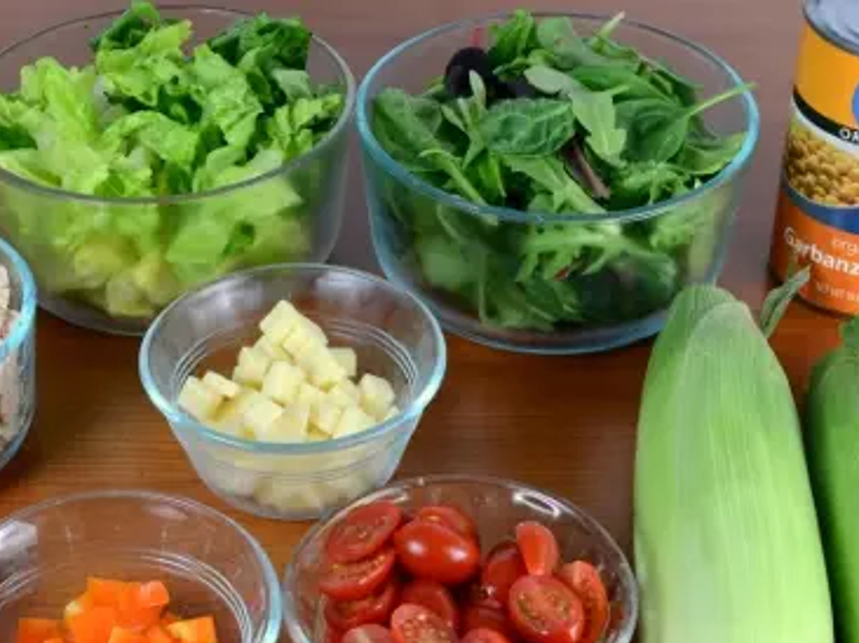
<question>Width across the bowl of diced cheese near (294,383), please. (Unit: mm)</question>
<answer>Probably around 102 mm.</answer>
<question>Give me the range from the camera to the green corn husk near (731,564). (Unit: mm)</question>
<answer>Around 713 mm.</answer>
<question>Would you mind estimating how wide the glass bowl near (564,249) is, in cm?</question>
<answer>Approximately 12.8 cm.</answer>
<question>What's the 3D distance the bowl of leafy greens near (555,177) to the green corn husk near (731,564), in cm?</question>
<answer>Roughly 18.0 cm in a straight line.</answer>
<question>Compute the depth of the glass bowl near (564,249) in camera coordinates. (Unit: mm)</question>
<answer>832 mm from the camera.</answer>
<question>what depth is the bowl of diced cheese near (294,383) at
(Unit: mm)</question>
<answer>Roughly 820 mm from the viewpoint.</answer>
